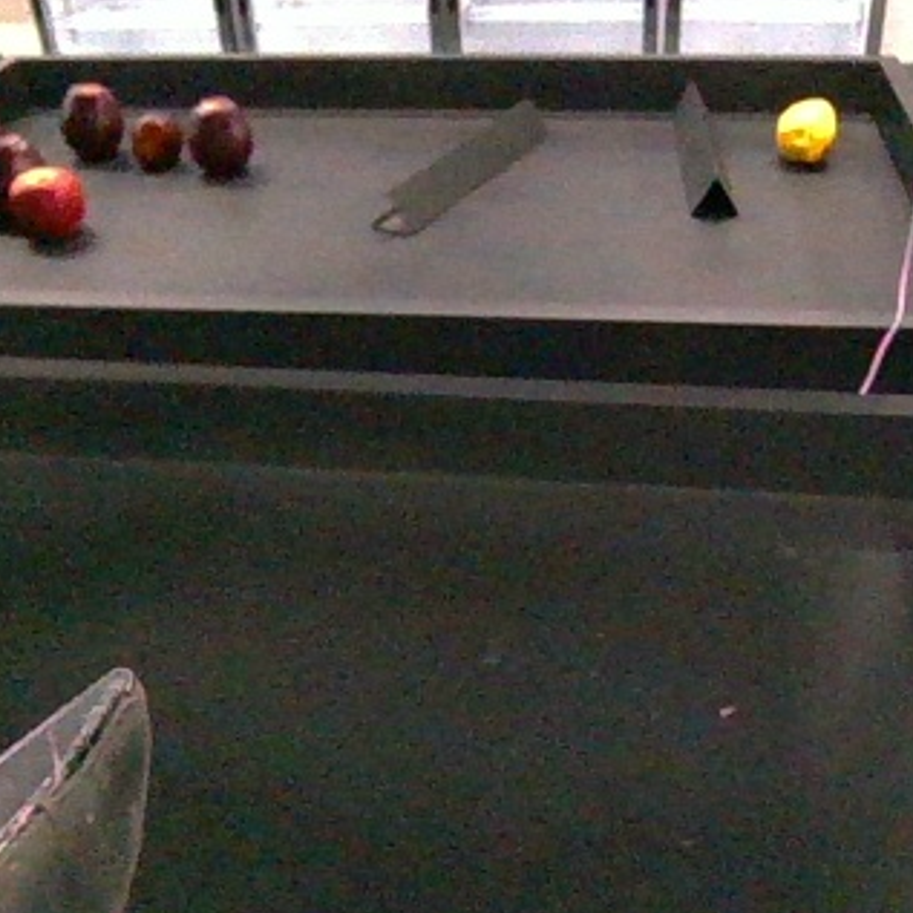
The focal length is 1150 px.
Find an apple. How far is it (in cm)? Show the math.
Location: (220, 125)
Opposite edges: (221, 96), (221, 180)
Size in the image = 180 - 96 = 84 px
Real size ≈ 9.7 cm
Depth = focal length · real size / size in the image = 1150 · 9.7 / 84 = 132.8 cm
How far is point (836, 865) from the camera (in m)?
0.552
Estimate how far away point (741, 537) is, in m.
0.764
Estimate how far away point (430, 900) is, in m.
0.539
